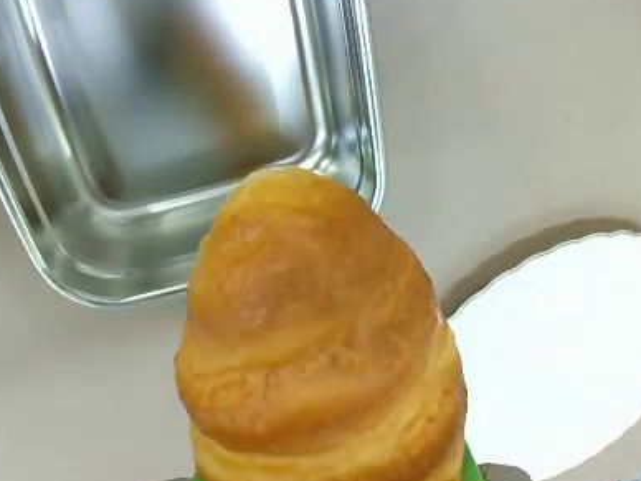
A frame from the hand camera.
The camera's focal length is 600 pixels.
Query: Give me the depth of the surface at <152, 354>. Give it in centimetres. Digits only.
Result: 29.4
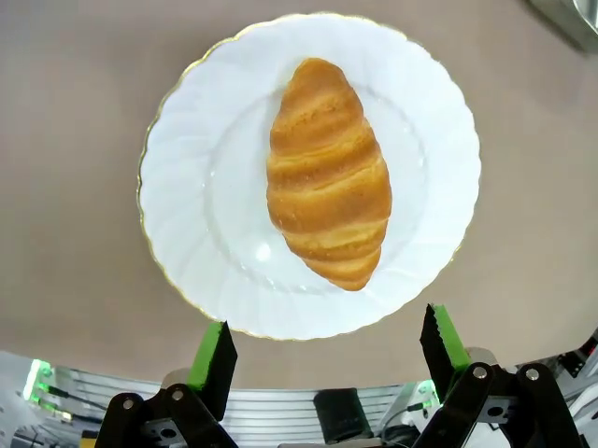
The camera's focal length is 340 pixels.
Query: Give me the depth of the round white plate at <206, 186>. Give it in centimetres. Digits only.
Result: 18.9
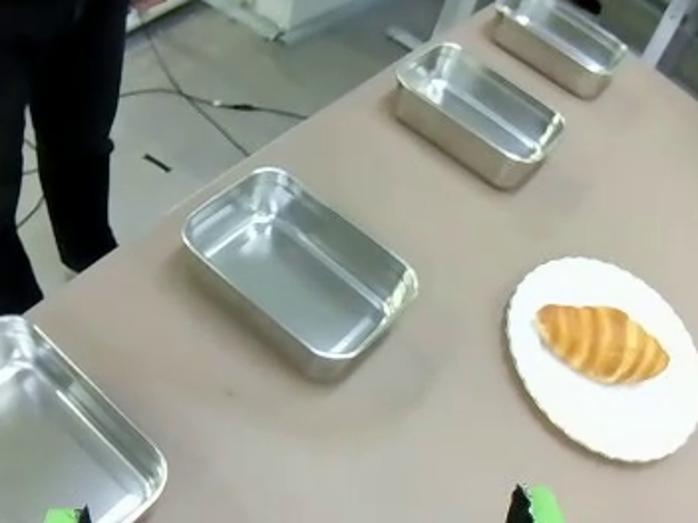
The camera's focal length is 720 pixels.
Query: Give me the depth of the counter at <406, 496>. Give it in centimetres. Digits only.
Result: 54.2
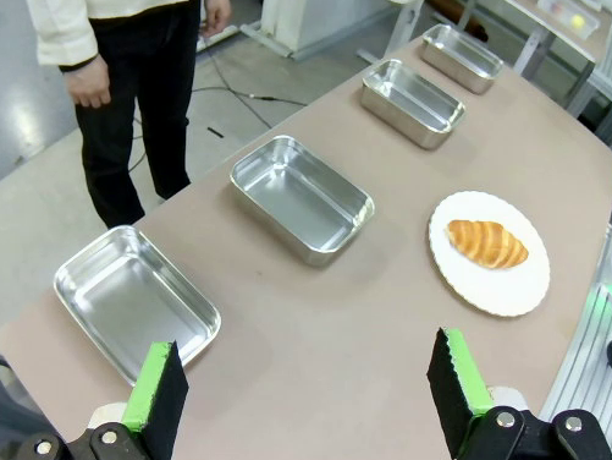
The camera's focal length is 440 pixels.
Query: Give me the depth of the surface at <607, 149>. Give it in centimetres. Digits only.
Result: 93.6
